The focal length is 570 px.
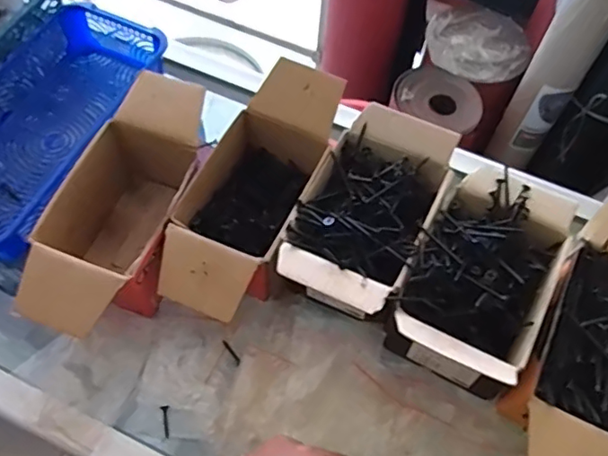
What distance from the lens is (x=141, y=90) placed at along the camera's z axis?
1.547 feet

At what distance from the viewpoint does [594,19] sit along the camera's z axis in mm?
1093

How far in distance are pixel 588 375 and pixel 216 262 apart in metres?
0.271

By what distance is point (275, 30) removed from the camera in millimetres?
1869

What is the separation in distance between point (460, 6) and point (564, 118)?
0.395 metres

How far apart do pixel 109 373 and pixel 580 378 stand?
1.135ft

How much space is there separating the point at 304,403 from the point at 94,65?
434 millimetres

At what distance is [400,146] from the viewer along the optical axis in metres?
0.454

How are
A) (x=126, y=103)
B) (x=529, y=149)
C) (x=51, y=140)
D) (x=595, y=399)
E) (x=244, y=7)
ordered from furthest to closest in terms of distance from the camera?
1. (x=244, y=7)
2. (x=529, y=149)
3. (x=51, y=140)
4. (x=126, y=103)
5. (x=595, y=399)

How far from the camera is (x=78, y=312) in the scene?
0.400 m

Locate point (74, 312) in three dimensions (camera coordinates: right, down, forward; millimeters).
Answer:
(-163, 60, 401)

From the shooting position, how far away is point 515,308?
401 millimetres

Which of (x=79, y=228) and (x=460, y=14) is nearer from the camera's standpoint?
(x=79, y=228)

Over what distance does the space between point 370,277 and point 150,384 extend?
189 mm

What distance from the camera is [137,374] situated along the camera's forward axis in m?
0.437

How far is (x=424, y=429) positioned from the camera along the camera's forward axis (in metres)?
0.414

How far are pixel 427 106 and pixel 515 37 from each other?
14.19 inches

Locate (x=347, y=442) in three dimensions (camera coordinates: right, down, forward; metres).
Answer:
(0.031, 0.157, 0.414)

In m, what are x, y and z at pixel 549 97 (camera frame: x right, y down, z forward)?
(0.551, -0.294, 1.276)

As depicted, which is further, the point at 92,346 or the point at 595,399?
the point at 92,346

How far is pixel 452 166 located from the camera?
453 mm

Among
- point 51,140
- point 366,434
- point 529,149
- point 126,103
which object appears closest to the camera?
point 366,434

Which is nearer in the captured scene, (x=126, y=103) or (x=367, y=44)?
(x=126, y=103)
